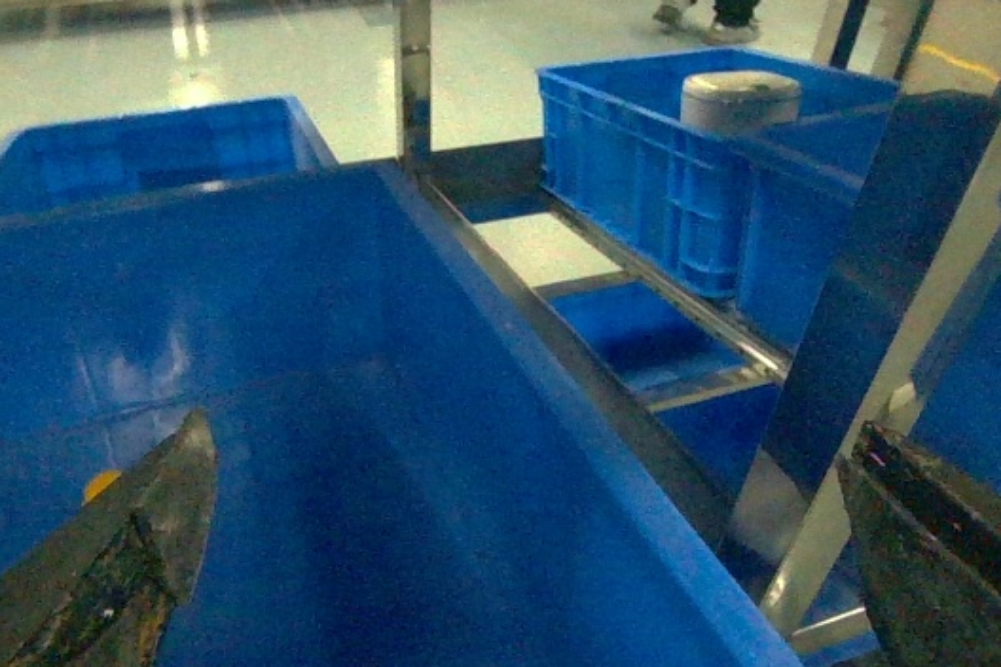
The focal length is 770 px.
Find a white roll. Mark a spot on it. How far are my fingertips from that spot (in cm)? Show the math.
Where the fingertips would meet: pixel (523, 463), depth: about 10.0 cm
White roll: pixel (738, 101), depth: about 91.2 cm
Ahead = object depth - fingertip depth = 91.2 - 10.0 = 81.2 cm
Right of the fingertips: about 32.7 cm
Down from the fingertips: about -25.0 cm
Straight-line distance = sqrt(ahead^2 + right^2 + down^2) = sqrt(81.2^2 + 32.7^2 + (-25.0)^2) = 91.0 cm
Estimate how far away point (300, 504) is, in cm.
51.0
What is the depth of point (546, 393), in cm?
33.1
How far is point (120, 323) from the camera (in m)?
0.56
